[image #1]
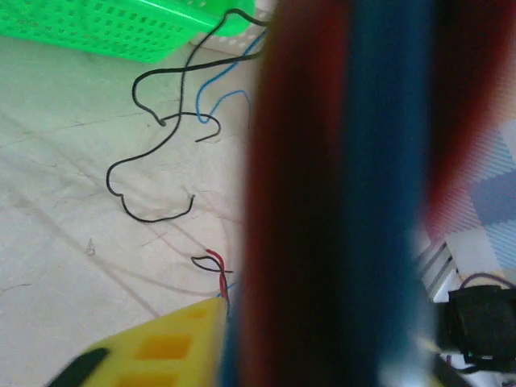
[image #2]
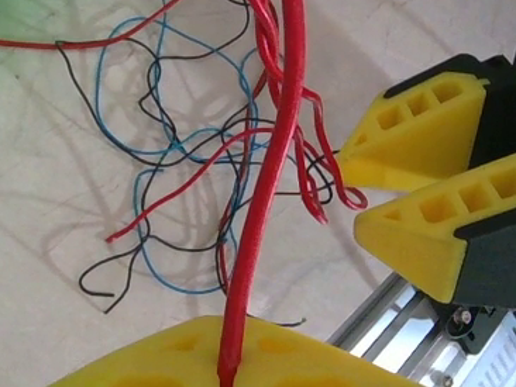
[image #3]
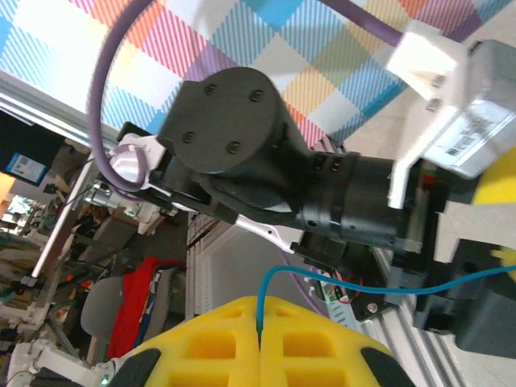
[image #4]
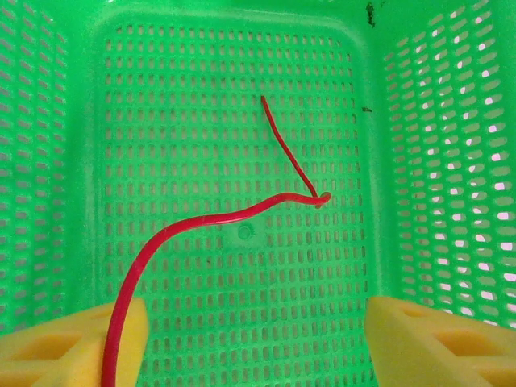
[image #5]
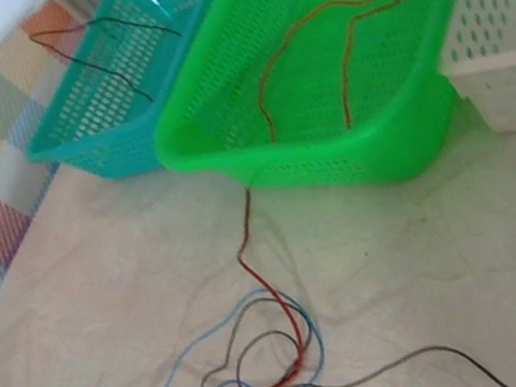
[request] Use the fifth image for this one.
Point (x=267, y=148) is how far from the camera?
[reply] Around 409 millimeters.
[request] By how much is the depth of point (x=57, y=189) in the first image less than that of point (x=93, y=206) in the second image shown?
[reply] 120 millimeters.
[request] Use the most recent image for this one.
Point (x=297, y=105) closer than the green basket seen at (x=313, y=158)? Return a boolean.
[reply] False
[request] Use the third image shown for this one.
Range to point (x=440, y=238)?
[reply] Around 450 millimeters.
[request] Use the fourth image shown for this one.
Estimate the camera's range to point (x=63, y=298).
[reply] Around 170 millimeters.
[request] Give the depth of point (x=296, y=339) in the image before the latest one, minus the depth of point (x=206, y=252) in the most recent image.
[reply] -346 millimeters.
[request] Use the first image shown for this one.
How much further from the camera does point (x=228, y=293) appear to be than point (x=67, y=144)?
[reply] Around 47 millimeters.
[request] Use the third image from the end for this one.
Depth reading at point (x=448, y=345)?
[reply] Around 390 millimeters.
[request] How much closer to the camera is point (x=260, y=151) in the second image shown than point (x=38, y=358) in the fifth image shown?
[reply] 245 millimeters.
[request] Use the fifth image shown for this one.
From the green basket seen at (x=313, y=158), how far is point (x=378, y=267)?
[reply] Around 97 millimeters.
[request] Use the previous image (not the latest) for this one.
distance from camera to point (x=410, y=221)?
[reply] Around 199 millimeters.
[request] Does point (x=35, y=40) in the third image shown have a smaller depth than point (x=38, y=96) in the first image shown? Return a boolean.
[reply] False
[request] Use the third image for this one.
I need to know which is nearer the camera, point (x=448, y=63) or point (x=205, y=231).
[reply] Point (x=448, y=63).
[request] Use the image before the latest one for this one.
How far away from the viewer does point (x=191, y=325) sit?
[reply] Around 192 millimeters.
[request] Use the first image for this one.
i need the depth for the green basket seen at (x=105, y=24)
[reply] Around 204 millimeters.
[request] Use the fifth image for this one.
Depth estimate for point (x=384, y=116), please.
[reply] Around 358 millimeters.
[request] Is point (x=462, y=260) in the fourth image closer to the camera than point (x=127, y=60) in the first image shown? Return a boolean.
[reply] True
